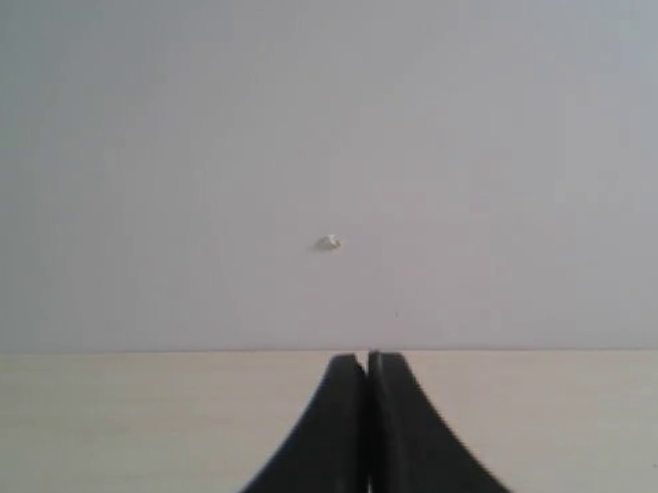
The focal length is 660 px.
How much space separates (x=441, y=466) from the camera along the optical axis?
0.08 meters

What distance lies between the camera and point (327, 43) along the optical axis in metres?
0.62

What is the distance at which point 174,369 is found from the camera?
2.191 feet

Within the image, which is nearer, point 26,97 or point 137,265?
point 26,97

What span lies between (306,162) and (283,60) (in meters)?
0.10

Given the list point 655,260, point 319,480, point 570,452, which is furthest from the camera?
point 655,260

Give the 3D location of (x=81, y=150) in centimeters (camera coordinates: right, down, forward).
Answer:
(-22.8, -8.9, 62.2)

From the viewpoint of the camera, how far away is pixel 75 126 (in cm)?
61.4

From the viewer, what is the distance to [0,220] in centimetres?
63.2

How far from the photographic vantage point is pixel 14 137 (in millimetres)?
609

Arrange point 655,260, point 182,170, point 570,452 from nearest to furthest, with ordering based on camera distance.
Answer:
point 570,452
point 182,170
point 655,260

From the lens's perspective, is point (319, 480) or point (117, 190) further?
point (117, 190)

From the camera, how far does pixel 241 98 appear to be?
62.8cm

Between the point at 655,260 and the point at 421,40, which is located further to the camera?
the point at 655,260

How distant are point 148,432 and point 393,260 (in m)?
0.30

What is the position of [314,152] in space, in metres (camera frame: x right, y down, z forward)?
(-0.015, -0.095, 0.658)

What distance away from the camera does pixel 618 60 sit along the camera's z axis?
67.2cm

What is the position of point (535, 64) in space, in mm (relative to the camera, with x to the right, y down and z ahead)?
(210, -185, 661)

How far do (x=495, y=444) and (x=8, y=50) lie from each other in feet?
1.78

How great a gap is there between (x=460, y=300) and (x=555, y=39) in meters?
0.30

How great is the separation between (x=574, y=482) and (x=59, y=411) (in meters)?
0.43

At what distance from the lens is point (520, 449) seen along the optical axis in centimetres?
57.5

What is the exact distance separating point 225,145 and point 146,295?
173mm
